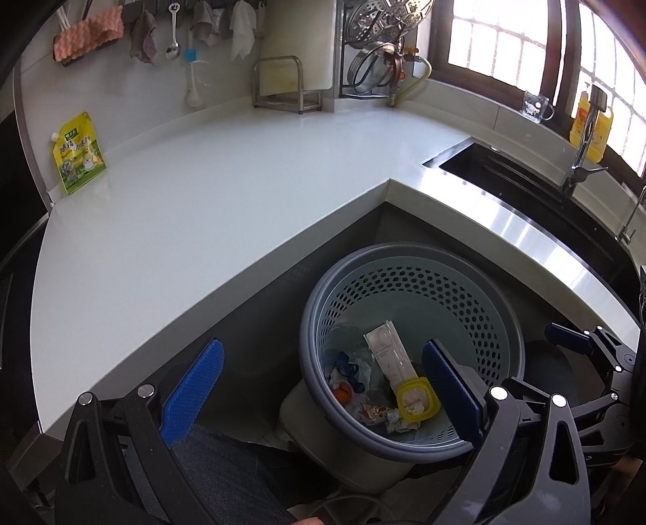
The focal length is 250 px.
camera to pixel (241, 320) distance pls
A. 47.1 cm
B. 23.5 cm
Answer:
B
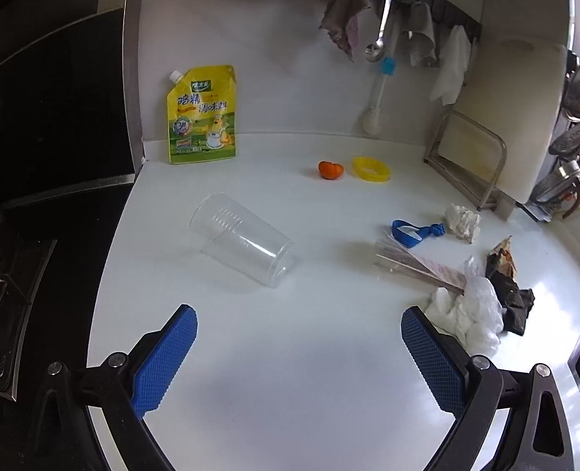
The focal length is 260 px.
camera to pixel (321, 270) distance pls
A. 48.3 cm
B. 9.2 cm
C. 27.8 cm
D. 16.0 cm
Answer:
C
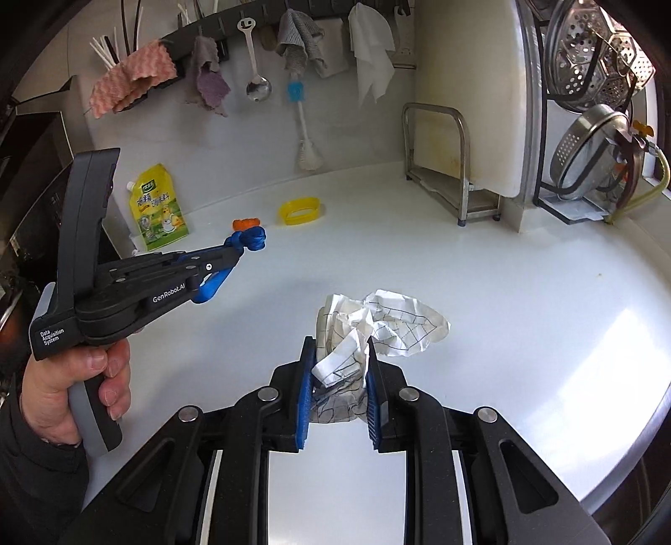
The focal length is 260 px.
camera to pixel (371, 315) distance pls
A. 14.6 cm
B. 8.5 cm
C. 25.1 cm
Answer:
A
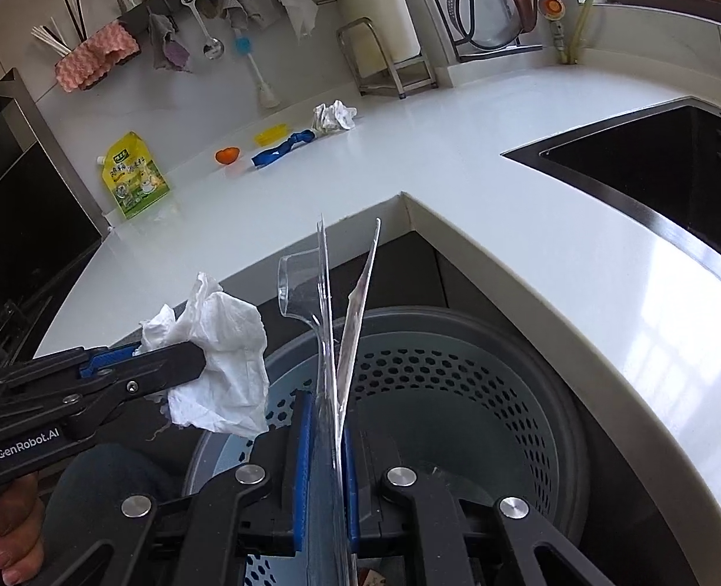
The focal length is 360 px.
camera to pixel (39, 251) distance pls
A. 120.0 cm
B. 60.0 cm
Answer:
B
